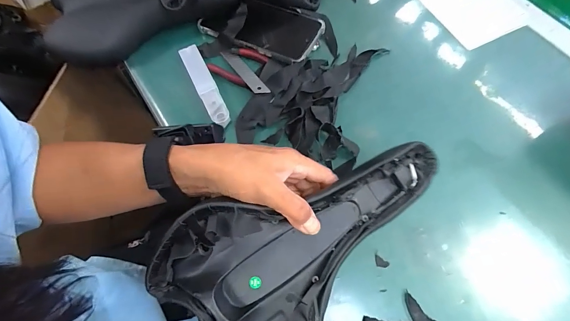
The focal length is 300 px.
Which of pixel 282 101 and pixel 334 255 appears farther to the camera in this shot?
pixel 282 101

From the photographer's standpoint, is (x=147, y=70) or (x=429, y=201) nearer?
(x=429, y=201)

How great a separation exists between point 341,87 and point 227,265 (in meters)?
0.24

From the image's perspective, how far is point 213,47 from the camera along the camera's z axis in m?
0.43

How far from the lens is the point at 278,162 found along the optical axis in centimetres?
26.2

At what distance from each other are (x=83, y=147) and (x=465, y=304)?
391 mm

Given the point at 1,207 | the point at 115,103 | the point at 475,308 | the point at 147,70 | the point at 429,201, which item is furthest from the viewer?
the point at 115,103

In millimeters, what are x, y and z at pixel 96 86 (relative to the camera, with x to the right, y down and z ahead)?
(-312, -123, 510)

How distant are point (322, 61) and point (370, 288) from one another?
28.1 centimetres

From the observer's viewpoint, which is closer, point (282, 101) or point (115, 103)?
point (282, 101)

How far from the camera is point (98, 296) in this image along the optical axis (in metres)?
0.36

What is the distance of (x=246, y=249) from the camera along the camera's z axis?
26.0 cm

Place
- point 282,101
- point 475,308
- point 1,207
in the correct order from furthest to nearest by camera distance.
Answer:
point 282,101 → point 475,308 → point 1,207

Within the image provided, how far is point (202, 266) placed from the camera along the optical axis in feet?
0.83

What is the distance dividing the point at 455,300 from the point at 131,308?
35.8 centimetres

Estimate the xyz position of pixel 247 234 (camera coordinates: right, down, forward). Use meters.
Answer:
(-0.031, 0.063, 0.259)

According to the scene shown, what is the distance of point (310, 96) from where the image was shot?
36.8 cm

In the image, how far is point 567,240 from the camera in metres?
0.31

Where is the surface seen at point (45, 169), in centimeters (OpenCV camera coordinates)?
(-21.2, 0.8, 27.5)

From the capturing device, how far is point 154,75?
41.8 cm

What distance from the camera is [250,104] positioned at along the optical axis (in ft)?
1.25

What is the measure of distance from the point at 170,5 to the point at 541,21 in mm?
516

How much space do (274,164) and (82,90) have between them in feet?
1.39
